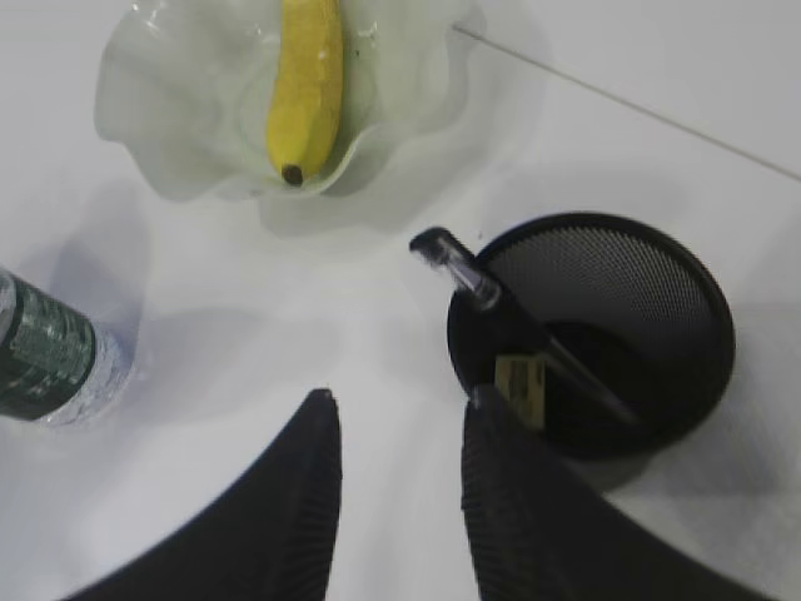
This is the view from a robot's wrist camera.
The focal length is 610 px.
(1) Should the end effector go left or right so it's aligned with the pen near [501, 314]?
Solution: Right.
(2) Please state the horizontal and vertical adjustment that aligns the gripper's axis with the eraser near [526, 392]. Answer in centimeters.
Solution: Right: 5.6 cm, down: 7.7 cm.
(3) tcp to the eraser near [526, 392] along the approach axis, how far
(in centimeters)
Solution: 11.3 cm.
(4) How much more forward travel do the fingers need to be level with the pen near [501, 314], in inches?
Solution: 3.3 in.
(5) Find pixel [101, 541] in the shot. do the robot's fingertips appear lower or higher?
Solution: Higher.
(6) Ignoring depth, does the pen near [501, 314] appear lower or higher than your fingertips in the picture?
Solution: Higher.
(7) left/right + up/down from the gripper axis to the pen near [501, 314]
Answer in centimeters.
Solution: Right: 3.7 cm, down: 2.4 cm.
